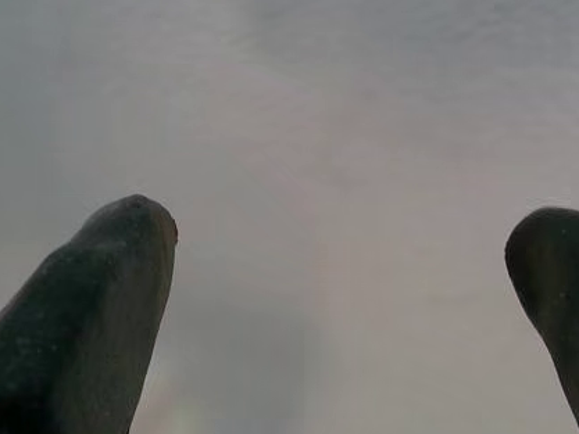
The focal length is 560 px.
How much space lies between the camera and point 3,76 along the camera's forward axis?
270mm

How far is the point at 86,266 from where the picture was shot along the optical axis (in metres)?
0.073

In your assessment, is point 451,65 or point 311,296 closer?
point 451,65

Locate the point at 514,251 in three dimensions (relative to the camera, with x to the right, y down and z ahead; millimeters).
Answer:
(41, 6, 101)

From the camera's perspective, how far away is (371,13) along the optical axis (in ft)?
0.678

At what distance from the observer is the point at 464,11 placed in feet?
0.650

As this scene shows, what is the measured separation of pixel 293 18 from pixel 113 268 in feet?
0.541

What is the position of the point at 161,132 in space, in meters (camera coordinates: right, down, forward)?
(-0.060, -0.040, 0.268)

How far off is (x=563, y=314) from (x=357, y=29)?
0.504ft

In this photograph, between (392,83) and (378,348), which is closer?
(392,83)

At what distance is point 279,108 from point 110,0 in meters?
0.081

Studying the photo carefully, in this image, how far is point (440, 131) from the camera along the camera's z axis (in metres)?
0.230

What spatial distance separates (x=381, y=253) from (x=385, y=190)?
4.0 centimetres

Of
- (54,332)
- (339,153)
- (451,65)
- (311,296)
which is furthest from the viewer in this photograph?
(311,296)

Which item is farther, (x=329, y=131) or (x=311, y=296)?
(x=311, y=296)

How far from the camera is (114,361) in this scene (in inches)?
2.89

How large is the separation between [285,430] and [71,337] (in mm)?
401

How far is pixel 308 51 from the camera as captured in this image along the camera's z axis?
0.223 meters

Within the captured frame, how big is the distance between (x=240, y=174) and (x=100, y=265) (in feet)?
0.658

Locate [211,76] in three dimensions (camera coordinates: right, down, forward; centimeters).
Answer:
(-3.3, -6.0, 24.2)

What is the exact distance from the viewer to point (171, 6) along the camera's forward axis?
0.740 ft

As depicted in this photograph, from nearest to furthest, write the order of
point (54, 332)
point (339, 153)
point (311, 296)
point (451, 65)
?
1. point (54, 332)
2. point (451, 65)
3. point (339, 153)
4. point (311, 296)

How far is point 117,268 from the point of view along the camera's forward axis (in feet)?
0.249
